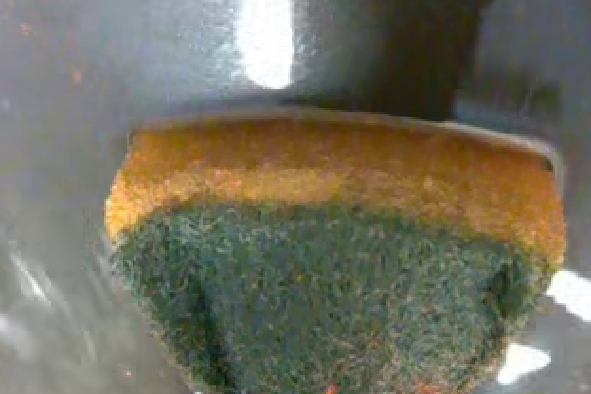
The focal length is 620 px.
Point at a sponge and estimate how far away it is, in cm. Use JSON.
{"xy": [338, 241], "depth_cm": 8.7}
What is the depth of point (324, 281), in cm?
9.0
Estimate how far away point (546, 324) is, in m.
0.101
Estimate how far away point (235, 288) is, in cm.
9.2
